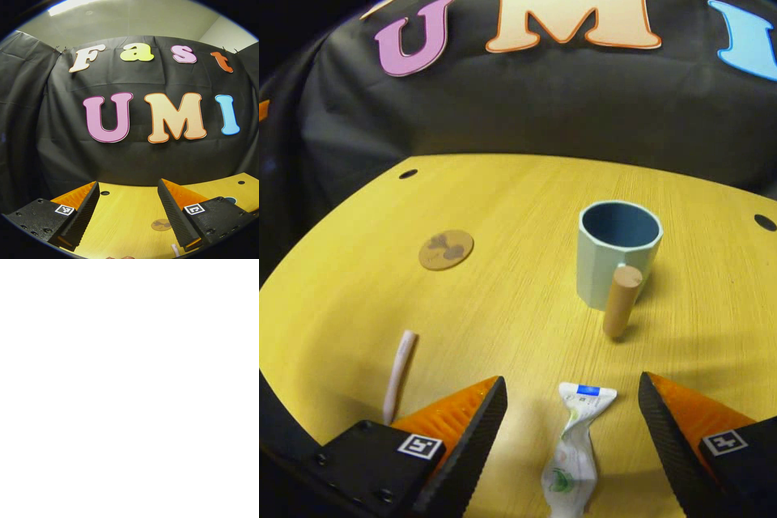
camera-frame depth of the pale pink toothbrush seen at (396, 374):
23.6 centimeters.
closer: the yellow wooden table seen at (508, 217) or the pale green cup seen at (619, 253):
The pale green cup.
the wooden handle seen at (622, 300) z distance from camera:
18.0 centimeters.
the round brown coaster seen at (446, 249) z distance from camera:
37.7 centimeters.
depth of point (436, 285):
33.0 centimeters.
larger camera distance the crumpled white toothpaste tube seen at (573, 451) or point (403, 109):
Point (403, 109).
